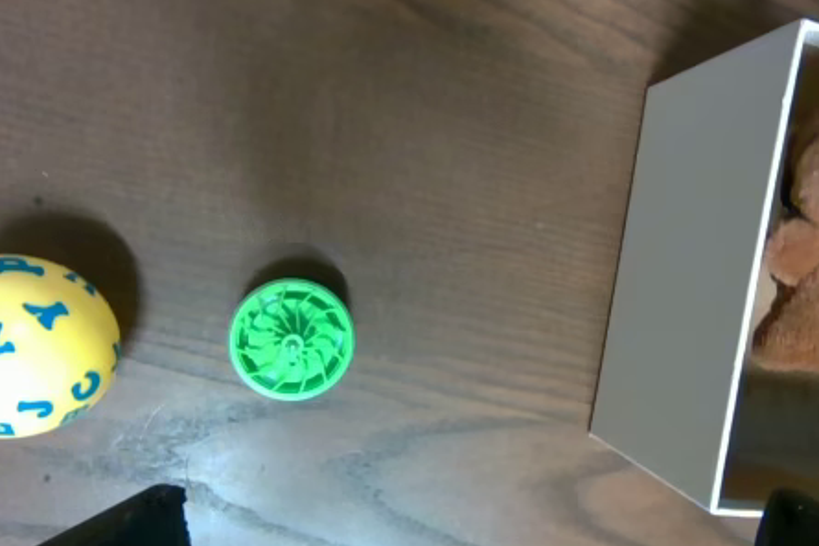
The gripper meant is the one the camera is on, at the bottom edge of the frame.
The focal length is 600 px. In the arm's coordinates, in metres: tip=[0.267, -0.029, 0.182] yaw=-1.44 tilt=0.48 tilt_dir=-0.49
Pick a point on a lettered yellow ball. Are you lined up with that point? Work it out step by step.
Lettered yellow ball: pixel (4, 348)
Spot straight below the gripper: (347, 360)
Error right in the image ≈ -0.112 m
Error up in the image ≈ 0.013 m
Image right, in the arm's axes = (cos(yaw), sin(yaw)) = (cos(-1.44), sin(-1.44)) = (0.130, -0.991)
Image up, in the arm's axes = (-sin(yaw), cos(yaw)) = (0.991, 0.130)
Move = error right × image right + error up × image up = -0.112 × (0.130, -0.991) + 0.013 × (0.991, 0.130) = (-0.002, 0.113) m
New position = tip + move = (0.267, -0.029) + (-0.002, 0.113) = (0.265, 0.084) m
Distance to move = √((-0.002)² + 0.113²) = 0.113 m
Lined up (within 0.02 m)? 0.113 ≥ 0.02, so no
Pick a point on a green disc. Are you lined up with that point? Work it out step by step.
Green disc: pixel (289, 339)
Spot straight below the gripper: (347, 360)
Error right in the image ≈ -0.024 m
Error up in the image ≈ 0.009 m
Image right, in the arm's axes = (cos(yaw), sin(yaw)) = (cos(-1.44), sin(-1.44)) = (0.130, -0.991)
Image up, in the arm's axes = (-sin(yaw), cos(yaw)) = (0.991, 0.130)
Move = error right × image right + error up × image up = -0.024 × (0.130, -0.991) + 0.009 × (0.991, 0.130) = (0.006, 0.025) m
New position = tip + move = (0.267, -0.029) + (0.006, 0.025) = (0.273, -0.004) m
Distance to move = √(0.006² + 0.025²) = 0.026 m
Lined up (within 0.02 m)? 0.026 ≥ 0.02, so no
